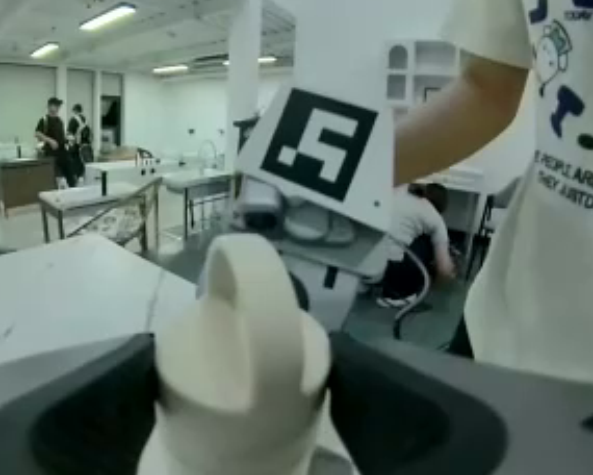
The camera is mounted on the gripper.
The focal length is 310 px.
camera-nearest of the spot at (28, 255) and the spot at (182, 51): the spot at (28, 255)
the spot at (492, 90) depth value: 27 cm
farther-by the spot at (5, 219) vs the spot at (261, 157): 276 cm
